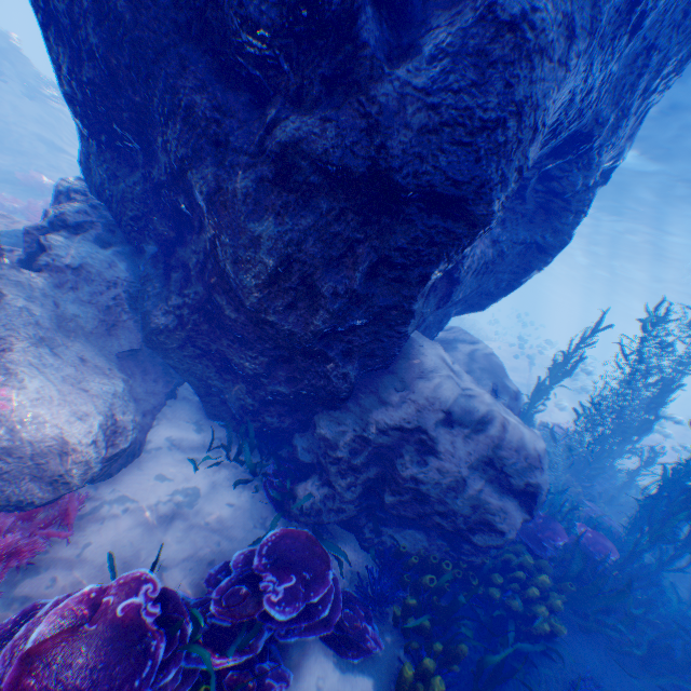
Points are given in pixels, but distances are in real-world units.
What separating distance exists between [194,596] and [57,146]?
22.9 metres

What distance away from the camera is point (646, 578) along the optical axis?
723cm

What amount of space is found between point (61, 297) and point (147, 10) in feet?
11.1

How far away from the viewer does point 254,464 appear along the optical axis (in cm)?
549

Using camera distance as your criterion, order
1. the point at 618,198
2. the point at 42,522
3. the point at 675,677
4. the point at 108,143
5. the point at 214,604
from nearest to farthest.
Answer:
the point at 214,604 < the point at 42,522 < the point at 108,143 < the point at 675,677 < the point at 618,198

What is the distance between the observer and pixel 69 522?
3732 mm

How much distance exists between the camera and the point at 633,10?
4129 millimetres

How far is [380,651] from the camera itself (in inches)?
170

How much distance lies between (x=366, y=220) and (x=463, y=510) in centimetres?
422

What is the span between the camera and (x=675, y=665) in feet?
19.9

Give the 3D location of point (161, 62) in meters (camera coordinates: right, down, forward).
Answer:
(-1.97, -3.03, 3.69)

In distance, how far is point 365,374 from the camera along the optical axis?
17.7 ft

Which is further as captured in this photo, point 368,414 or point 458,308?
point 458,308

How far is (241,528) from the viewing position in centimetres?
488

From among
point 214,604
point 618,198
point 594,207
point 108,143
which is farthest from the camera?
point 594,207

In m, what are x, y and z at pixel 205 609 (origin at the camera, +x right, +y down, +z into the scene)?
(-1.44, 2.73, 3.57)

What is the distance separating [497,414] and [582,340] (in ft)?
21.7

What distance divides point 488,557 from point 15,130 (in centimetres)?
2459

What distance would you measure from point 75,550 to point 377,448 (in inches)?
149

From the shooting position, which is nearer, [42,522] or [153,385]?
[42,522]

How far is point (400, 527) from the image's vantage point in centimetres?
562

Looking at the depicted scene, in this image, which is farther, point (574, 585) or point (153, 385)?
point (574, 585)

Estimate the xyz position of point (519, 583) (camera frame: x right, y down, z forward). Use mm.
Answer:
(2965, 4048, 5875)
